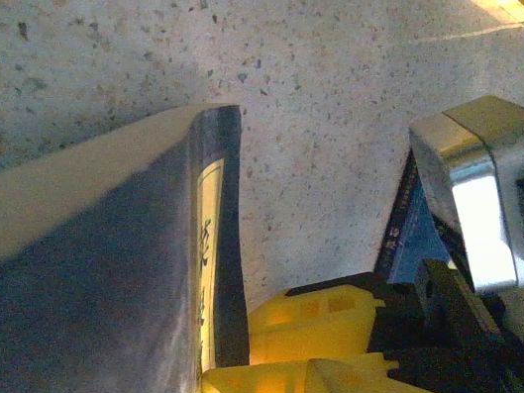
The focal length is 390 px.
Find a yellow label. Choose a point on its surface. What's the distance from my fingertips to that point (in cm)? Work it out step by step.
Where the fingertips would meet: pixel (233, 378), depth: about 9.3 cm
Yellow label: pixel (209, 183), depth: about 12.8 cm
Forward = object depth - fingertip depth = 12.8 - 9.3 = 3.5 cm
Right of the fingertips: about -0.7 cm
Down from the fingertips: about -5.2 cm
Total distance = sqrt(forward^2 + right^2 + down^2) = sqrt(3.5^2 + (-0.7)^2 + (-5.2)^2) = 6.3 cm
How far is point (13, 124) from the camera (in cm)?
9.1
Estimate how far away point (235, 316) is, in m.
0.142
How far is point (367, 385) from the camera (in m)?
0.074
